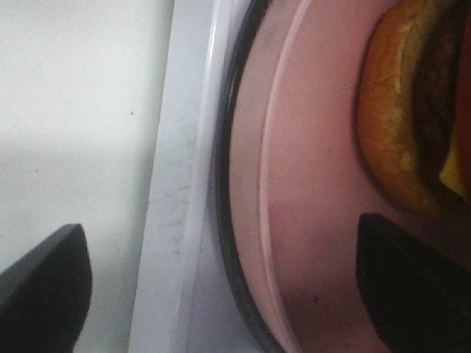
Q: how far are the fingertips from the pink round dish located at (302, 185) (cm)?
Approx. 7.0 cm
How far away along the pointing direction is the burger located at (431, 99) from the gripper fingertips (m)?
Approx. 0.055 m
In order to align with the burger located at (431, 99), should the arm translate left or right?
Right
